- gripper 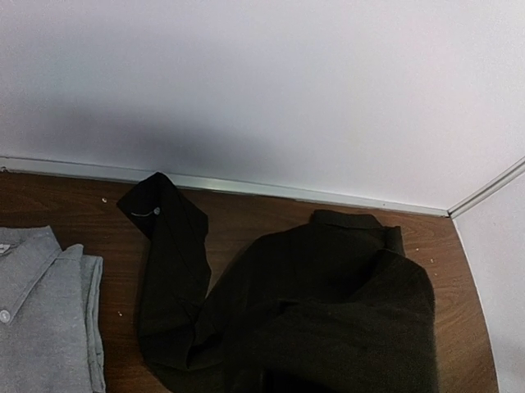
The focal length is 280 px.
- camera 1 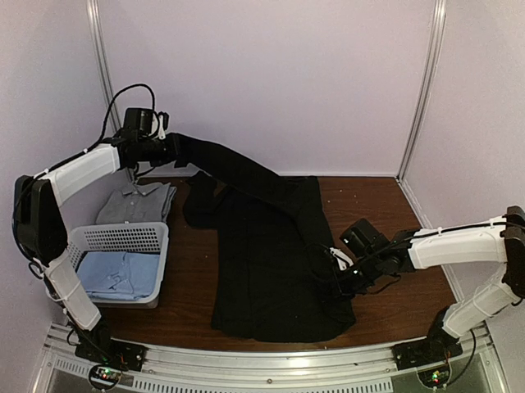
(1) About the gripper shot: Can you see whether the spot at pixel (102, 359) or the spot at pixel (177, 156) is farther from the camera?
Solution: the spot at pixel (177, 156)
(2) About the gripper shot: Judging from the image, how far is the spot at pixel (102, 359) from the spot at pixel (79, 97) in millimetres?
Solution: approximately 300 mm
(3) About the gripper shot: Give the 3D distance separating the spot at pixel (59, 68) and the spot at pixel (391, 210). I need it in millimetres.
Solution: approximately 671 mm
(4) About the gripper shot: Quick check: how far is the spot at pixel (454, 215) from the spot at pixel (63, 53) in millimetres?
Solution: approximately 1005 mm
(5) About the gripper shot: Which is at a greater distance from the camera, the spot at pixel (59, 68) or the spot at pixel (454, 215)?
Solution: the spot at pixel (454, 215)
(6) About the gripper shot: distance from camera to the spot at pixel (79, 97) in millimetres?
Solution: approximately 266 mm
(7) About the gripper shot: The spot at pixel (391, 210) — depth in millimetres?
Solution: approximately 605 mm
